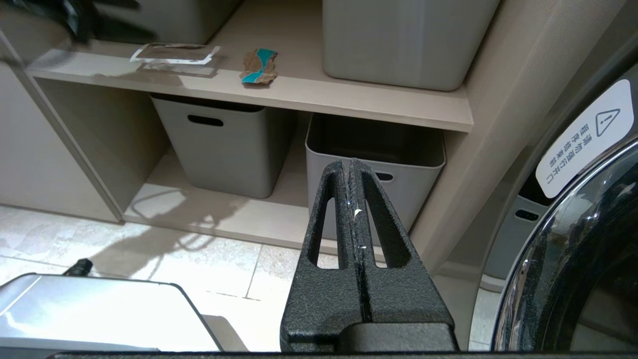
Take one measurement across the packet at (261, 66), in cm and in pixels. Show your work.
Physical size ≈ 5.4 cm
Opposite edges: (244, 66), (276, 67)
Size in pixels = √((276 − 244)² + (67 − 66)²) = 32 px
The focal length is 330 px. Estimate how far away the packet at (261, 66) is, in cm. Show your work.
Distance = focal length × physical size / size in pixels = 330 × 5.4 / 32 = 55.7 cm
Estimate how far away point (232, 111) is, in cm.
65.6
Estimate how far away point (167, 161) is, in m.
0.95
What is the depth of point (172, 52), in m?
0.57
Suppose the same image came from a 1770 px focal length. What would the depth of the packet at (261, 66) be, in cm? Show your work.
Distance = focal length × physical size / size in pixels = 1770 × 5.4 / 32 = 298.7 cm
